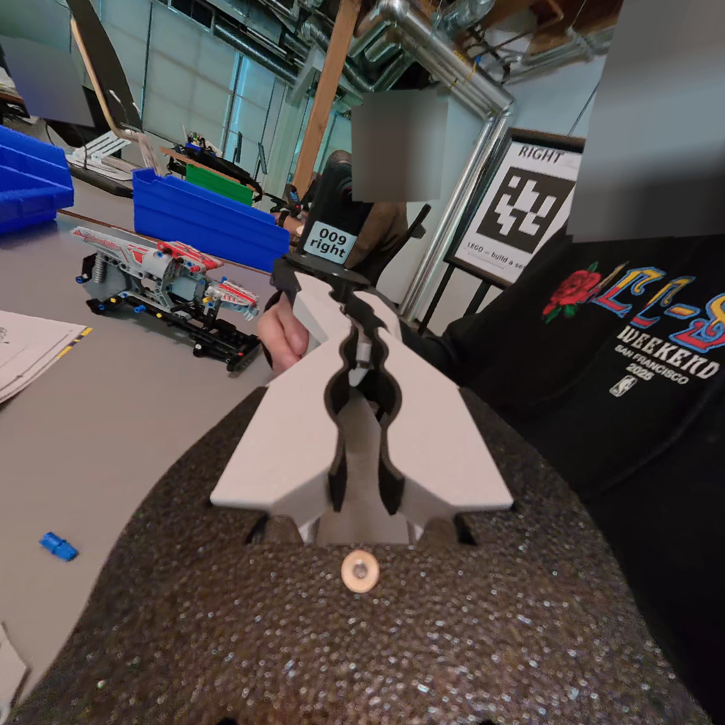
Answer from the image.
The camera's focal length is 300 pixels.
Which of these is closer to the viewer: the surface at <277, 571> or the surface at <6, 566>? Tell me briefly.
The surface at <277, 571> is closer to the camera.
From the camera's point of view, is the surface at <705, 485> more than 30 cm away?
Nope
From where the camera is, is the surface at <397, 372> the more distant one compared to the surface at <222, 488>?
Yep
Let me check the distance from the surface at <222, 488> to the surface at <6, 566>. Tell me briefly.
About 14.9 cm.
